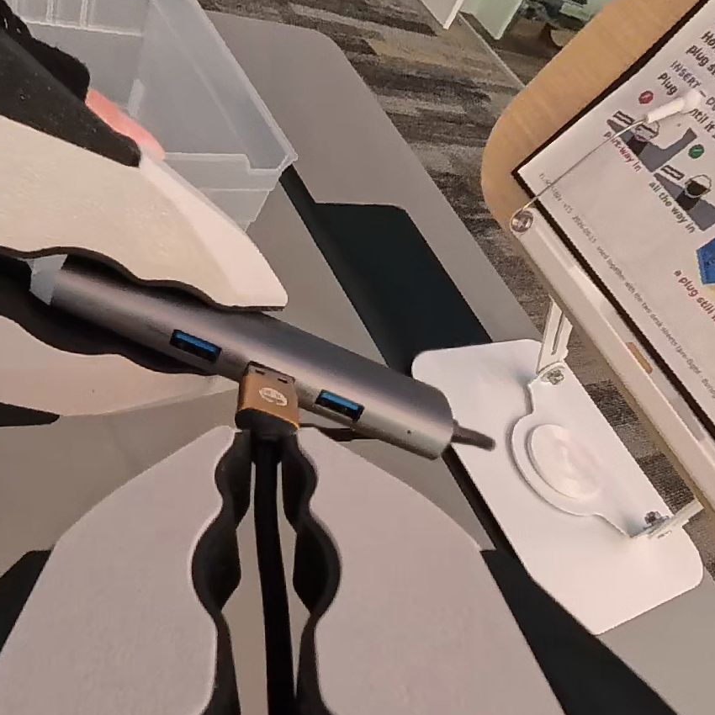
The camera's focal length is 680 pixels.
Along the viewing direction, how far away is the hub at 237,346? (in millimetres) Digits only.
173
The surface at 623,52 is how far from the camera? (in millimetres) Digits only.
410
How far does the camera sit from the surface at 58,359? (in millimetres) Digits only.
163
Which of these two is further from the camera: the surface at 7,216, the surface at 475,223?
surface at 475,223
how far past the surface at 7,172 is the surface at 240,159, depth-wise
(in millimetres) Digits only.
250
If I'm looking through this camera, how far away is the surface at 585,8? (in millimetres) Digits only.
3995
